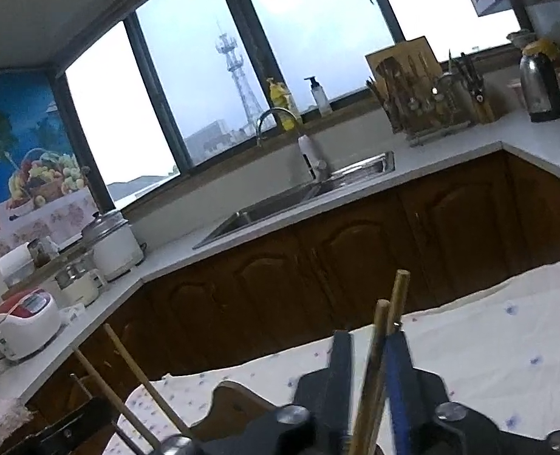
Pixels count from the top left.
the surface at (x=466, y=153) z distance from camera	3.5ft
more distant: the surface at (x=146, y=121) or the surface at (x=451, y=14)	the surface at (x=146, y=121)
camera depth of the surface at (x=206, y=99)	6.8ft
